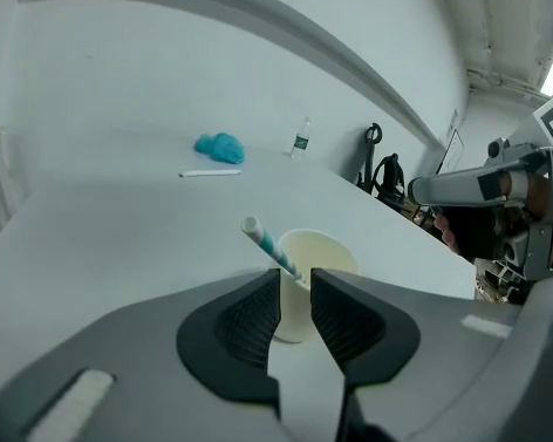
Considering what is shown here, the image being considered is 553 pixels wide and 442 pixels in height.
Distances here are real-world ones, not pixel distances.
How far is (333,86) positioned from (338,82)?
1.97 inches

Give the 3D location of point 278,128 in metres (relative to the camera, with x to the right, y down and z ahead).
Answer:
(0.004, -0.548, 0.955)

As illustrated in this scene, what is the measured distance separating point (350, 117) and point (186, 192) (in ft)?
4.309

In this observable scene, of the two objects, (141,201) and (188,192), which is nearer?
(141,201)

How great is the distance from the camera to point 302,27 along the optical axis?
58.6 cm

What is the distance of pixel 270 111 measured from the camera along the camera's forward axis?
2.866 ft

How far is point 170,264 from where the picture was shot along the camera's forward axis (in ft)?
0.694

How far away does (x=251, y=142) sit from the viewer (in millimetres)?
938

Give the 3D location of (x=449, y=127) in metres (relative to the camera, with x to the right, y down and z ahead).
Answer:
(2.903, -1.457, 1.891)

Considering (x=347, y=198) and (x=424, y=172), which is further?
(x=424, y=172)

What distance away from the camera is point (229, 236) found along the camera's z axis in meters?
0.286

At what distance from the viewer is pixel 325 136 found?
1.140 meters

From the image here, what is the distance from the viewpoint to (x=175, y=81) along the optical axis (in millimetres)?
593

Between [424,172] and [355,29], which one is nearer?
[355,29]

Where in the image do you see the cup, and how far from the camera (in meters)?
(326, 250), 0.188 meters

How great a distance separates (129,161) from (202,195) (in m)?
0.256

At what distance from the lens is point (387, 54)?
0.764 metres

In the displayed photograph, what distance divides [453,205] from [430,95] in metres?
2.352
